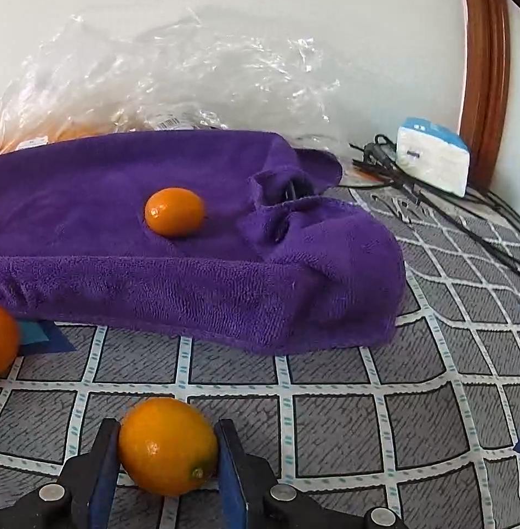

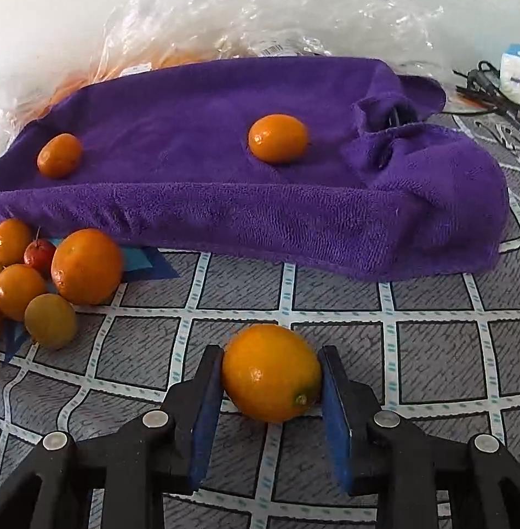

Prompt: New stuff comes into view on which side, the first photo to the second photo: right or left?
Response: Left

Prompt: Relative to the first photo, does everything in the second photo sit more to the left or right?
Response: Right

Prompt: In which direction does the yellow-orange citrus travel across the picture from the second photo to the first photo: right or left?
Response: Left

